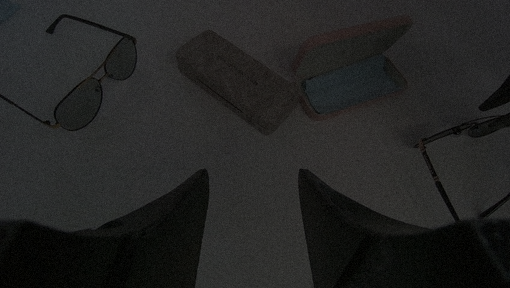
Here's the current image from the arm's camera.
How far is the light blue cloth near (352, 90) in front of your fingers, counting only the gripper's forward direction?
The light blue cloth near (352, 90) is 0.212 metres ahead.
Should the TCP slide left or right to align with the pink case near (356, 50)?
right
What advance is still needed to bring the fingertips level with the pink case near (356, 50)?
About 0.232 metres, forward only.
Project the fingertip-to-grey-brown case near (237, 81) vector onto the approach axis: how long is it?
The grey-brown case near (237, 81): 0.179 metres.
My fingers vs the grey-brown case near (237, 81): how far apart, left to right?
Approximately 0.020 metres left.
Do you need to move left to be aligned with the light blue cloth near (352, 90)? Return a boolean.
False
